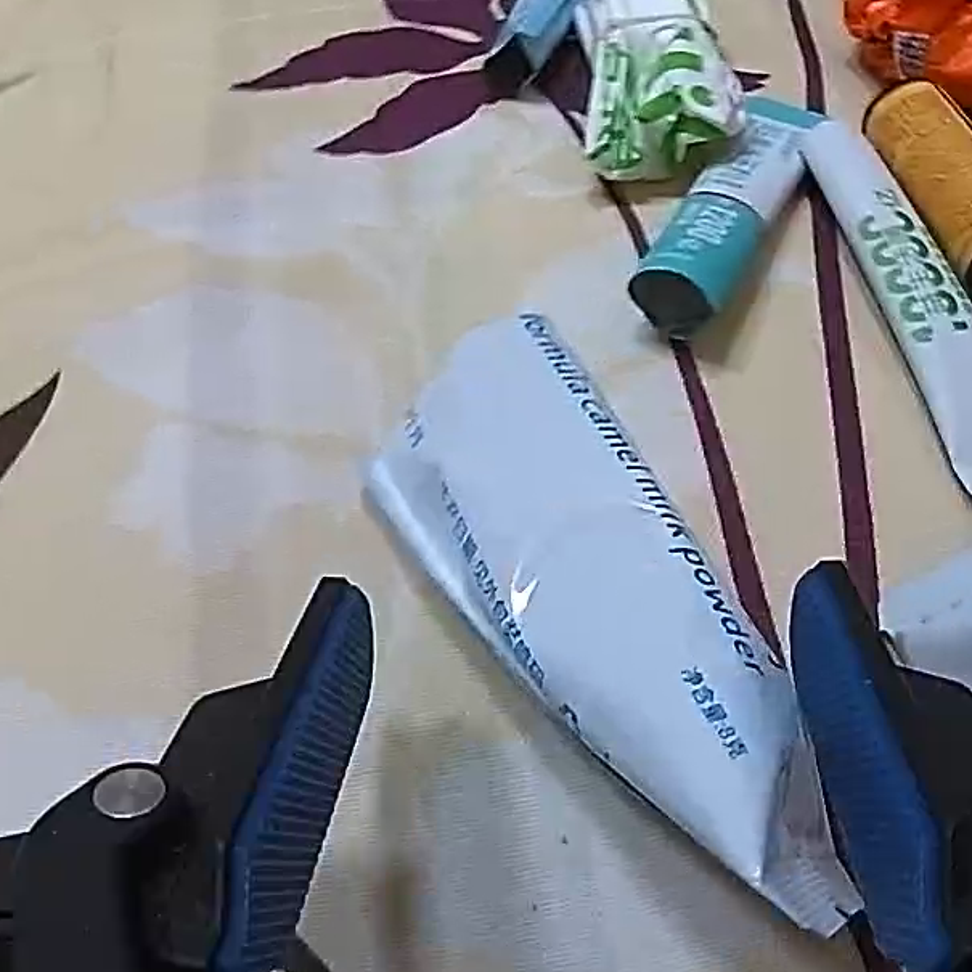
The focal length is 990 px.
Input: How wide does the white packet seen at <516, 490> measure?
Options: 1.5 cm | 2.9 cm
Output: 2.9 cm
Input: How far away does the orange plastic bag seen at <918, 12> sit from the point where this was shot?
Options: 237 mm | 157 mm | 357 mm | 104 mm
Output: 237 mm
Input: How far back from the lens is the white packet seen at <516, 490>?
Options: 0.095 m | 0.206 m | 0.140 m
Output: 0.140 m
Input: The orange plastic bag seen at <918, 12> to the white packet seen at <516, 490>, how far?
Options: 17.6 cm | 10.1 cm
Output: 17.6 cm
